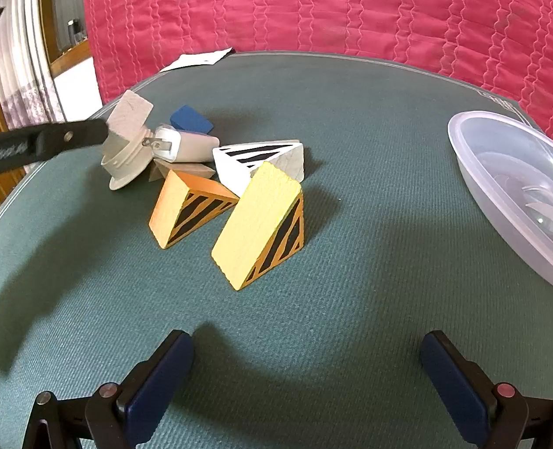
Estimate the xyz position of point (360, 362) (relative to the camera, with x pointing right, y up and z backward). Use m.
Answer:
(0.035, -0.059, -0.101)

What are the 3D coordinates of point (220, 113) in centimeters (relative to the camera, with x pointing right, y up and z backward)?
(-6.5, 12.4, -27.9)

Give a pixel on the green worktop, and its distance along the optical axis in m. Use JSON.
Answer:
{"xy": [371, 328], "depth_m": 0.110}

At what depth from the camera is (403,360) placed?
0.098 meters

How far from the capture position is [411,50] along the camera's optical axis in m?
0.411

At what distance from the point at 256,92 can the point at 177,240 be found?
242mm

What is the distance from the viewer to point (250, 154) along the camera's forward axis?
0.157 m

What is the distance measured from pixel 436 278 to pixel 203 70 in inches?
20.05

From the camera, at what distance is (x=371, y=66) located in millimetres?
401

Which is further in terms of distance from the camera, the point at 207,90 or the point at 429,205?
the point at 207,90

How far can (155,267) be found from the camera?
5.71 inches

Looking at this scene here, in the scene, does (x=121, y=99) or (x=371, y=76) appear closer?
(x=121, y=99)

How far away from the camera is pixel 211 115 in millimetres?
278

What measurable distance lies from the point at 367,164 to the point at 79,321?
225 mm

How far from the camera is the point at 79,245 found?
0.164 metres

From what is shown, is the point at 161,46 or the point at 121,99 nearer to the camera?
the point at 121,99

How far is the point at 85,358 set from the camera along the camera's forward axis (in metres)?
0.107

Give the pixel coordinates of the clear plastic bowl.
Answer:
(541, 206)

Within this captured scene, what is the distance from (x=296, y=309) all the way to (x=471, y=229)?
12.7 centimetres
